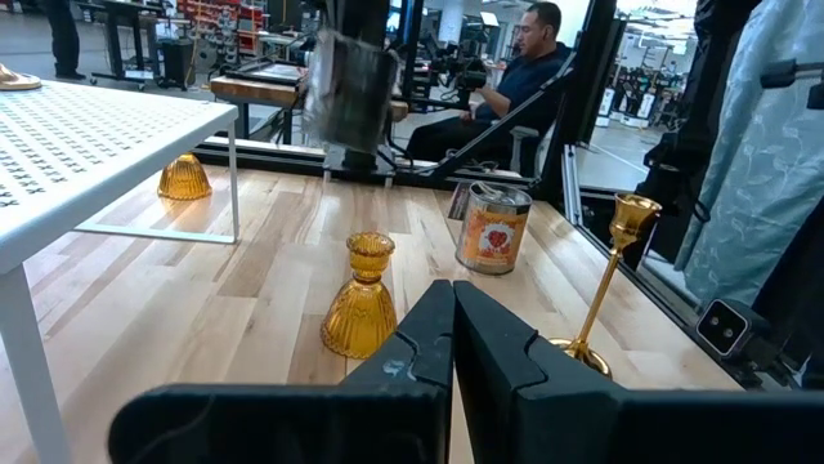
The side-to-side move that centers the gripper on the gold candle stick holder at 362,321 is 5.5 centimeters to the left.
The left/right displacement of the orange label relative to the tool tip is 8.0 centimeters to the right.
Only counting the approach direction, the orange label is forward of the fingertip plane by 36.5 centimeters.
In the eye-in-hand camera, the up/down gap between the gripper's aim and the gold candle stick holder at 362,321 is 13.1 centimeters down.
